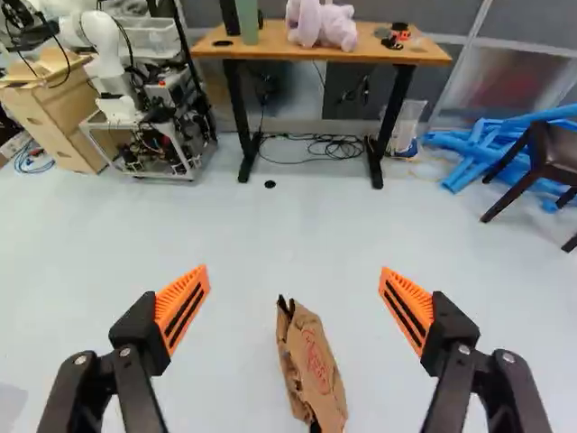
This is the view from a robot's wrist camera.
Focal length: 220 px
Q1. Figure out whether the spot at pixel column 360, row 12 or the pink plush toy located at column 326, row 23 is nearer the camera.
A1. pink plush toy located at column 326, row 23

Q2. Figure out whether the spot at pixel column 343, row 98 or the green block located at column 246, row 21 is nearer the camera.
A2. green block located at column 246, row 21

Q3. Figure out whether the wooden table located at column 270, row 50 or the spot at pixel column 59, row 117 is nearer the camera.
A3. wooden table located at column 270, row 50

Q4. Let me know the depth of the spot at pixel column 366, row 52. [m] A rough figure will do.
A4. 0.90

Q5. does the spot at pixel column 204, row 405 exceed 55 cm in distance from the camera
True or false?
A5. True.

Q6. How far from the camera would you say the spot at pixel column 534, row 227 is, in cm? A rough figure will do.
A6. 122

